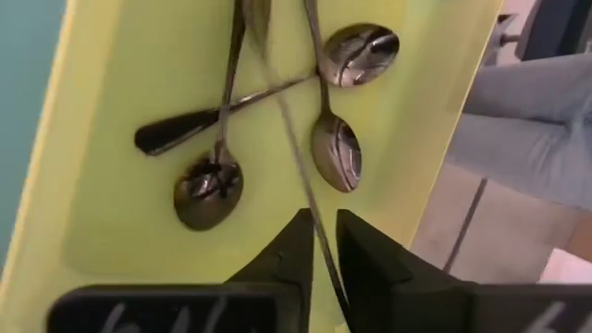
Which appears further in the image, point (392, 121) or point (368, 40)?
point (392, 121)

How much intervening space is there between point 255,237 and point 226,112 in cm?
9.0

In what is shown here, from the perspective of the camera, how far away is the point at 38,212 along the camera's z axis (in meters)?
0.106

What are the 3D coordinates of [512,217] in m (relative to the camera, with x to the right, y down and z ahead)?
(1.520, 0.343, 2.108)

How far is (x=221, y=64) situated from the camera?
0.556 feet

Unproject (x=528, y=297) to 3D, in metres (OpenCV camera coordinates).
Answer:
(0.027, 0.015, 0.035)

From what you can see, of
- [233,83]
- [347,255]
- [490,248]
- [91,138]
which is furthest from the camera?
[490,248]

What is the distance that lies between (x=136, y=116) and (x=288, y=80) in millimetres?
90

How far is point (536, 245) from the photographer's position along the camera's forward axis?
239.9 centimetres

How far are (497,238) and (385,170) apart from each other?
232.0cm

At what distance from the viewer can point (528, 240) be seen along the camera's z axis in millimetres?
2311

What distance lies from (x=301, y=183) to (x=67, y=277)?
147mm

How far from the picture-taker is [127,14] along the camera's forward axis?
0.471ft

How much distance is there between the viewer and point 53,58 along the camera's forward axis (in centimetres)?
13.6

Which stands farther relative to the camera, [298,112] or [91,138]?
[298,112]

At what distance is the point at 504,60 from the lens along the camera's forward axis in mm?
1335

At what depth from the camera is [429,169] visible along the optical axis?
0.181 meters

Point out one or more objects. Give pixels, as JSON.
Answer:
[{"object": "thin dark handle", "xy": [326, 247]}]
